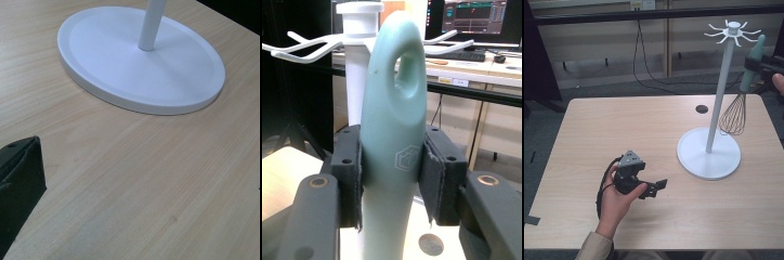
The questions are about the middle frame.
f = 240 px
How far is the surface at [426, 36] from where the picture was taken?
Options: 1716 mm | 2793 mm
1716 mm
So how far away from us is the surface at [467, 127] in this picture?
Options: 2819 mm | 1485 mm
1485 mm
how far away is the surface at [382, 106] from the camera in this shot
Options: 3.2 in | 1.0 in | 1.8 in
3.2 in
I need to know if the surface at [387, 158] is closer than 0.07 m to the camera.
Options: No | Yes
No
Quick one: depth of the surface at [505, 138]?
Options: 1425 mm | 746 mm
1425 mm
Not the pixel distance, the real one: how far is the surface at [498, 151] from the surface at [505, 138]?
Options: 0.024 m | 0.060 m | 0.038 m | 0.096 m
0.096 m
